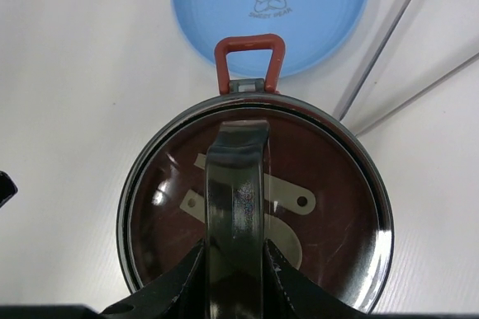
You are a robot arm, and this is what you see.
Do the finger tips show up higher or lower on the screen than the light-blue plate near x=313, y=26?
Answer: Lower.
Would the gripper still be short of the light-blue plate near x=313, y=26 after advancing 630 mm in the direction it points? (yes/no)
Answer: No.
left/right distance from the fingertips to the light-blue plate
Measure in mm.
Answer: Right by 78 mm.
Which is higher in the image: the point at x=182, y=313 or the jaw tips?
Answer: The jaw tips.
